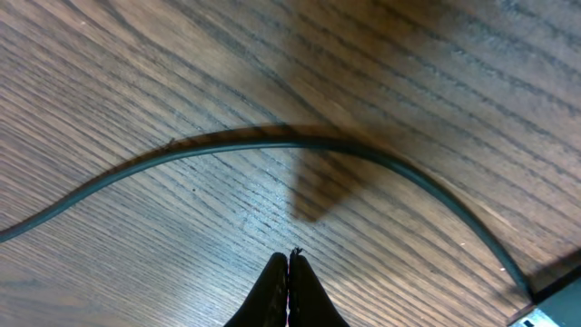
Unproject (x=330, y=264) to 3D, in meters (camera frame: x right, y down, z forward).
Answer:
(0.015, 0.039, 0.116)

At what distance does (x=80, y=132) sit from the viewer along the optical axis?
3.99 inches

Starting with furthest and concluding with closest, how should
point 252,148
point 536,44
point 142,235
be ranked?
point 142,235 → point 252,148 → point 536,44

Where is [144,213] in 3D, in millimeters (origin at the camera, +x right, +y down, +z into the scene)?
(-58, 20, 117)

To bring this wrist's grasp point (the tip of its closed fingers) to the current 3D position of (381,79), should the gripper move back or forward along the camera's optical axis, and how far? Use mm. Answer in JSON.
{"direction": "back", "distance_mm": 17}

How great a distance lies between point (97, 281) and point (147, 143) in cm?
9.3

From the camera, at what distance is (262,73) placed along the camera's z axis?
3.23 inches

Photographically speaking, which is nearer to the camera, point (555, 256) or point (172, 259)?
point (555, 256)

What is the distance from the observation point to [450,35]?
0.07 metres

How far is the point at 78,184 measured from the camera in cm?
11.4

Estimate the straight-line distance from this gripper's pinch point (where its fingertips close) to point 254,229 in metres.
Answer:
0.02

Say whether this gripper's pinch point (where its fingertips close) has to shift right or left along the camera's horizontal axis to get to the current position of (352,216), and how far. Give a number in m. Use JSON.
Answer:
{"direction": "right", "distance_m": 0.022}

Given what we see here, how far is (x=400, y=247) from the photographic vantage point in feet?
0.35

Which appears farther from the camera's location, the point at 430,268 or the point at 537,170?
the point at 430,268

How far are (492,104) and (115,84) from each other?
0.11 m

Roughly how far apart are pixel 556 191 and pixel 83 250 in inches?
7.23

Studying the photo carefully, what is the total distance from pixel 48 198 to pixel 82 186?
0.02 m

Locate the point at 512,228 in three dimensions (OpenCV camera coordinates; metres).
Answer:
(0.072, 0.021, 0.095)

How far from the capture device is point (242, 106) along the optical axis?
88 millimetres

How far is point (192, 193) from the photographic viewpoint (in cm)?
10.8

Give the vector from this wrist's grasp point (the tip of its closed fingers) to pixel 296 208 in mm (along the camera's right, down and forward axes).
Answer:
(3, -18, 9)

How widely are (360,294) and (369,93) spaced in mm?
85

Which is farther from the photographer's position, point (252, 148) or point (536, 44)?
point (252, 148)

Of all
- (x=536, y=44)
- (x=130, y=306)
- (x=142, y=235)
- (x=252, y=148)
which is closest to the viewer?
(x=536, y=44)

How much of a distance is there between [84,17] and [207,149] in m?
0.05

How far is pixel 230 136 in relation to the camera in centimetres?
9.3

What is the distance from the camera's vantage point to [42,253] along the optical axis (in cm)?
14.1
